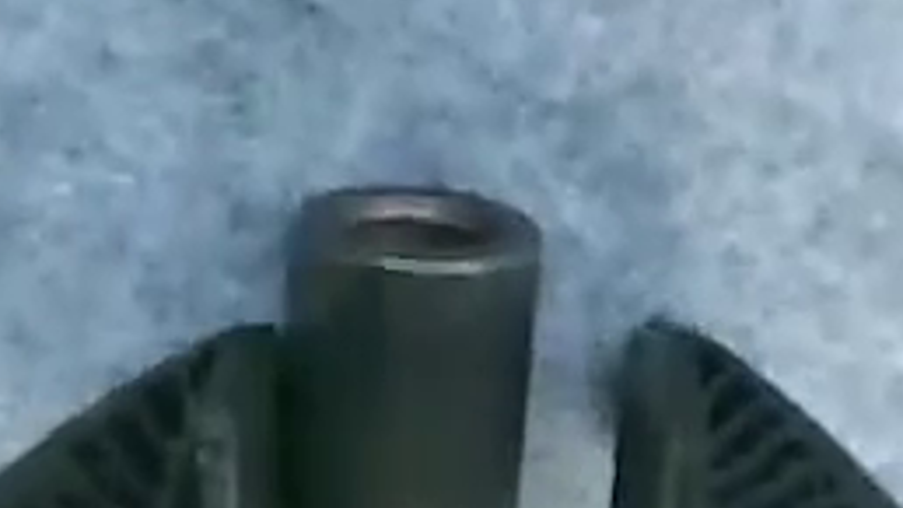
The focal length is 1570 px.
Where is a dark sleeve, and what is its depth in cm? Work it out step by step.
Pixel: (411, 450)
Edges: (275, 436), (518, 463)
Span in pixels = sqrt((518 - 275)^2 + (463 - 436)^2) = 244 px
Physical span: about 1.9 cm
Distance = focal length * physical span / span in pixels = 1570 * 1.9 / 244 = 12.2 cm
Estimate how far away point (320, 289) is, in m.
0.116
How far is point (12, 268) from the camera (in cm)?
13.1
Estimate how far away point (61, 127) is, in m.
0.128
